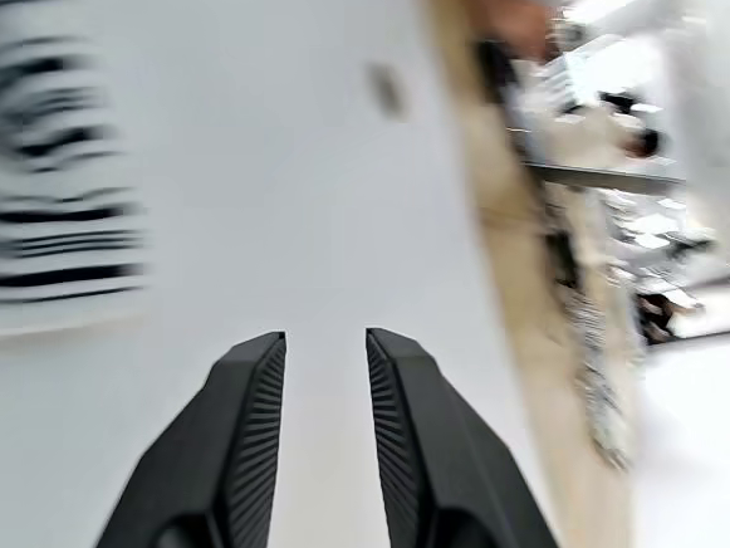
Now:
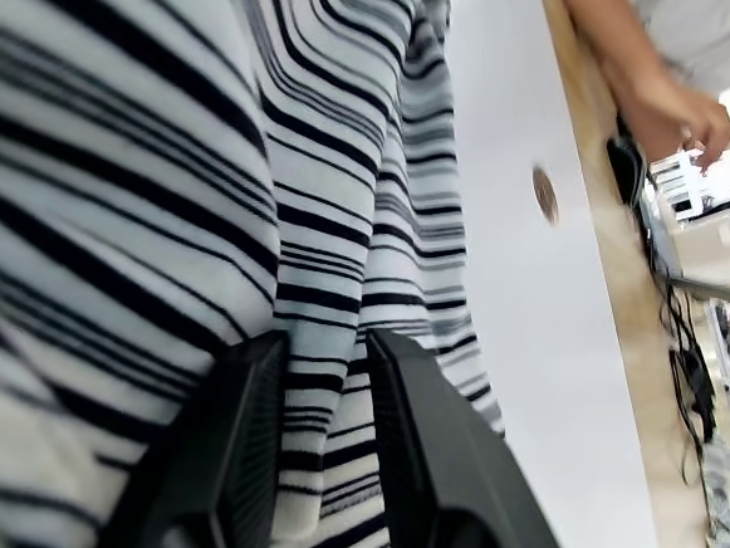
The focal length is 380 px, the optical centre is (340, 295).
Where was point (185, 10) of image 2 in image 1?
out of view
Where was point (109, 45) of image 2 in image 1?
out of view
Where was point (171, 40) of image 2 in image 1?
out of view
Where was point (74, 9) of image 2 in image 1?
out of view
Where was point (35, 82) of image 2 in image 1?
out of view
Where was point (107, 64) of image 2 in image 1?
out of view
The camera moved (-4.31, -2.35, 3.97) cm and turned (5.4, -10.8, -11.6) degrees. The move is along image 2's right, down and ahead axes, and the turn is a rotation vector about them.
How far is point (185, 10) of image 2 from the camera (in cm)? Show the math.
In image 1: out of view, so can't triangulate
Depth ≈ 7.4 cm
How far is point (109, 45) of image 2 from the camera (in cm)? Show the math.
In image 1: out of view, so can't triangulate
Depth ≈ 6.8 cm
